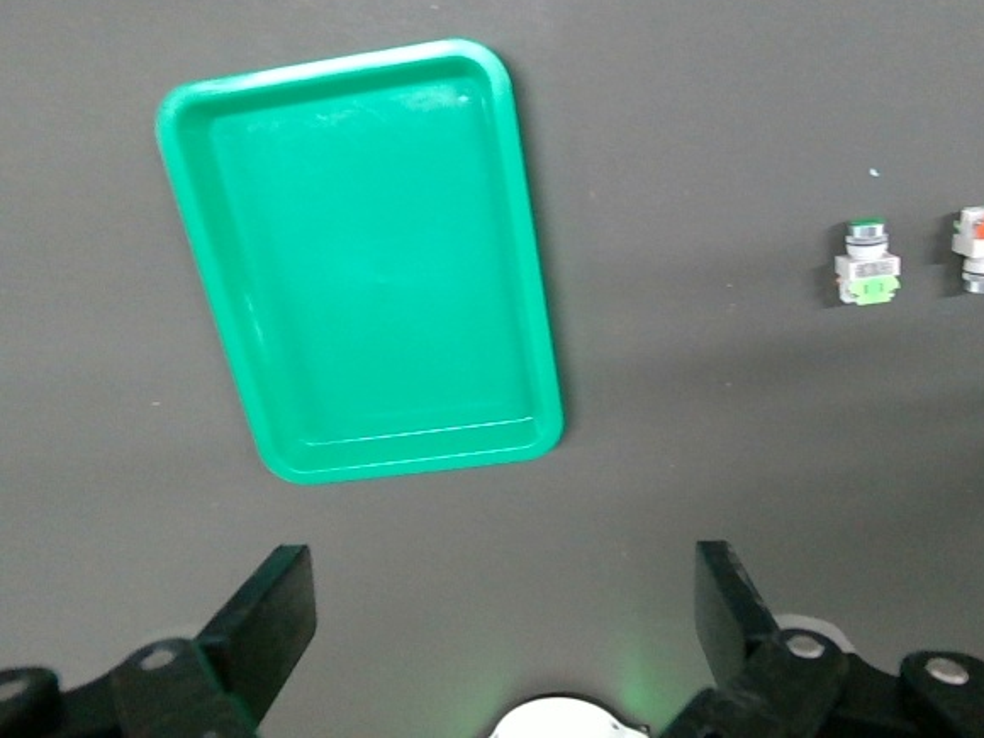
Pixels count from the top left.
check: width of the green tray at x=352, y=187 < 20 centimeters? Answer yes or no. No
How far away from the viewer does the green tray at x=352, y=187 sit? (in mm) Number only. 514
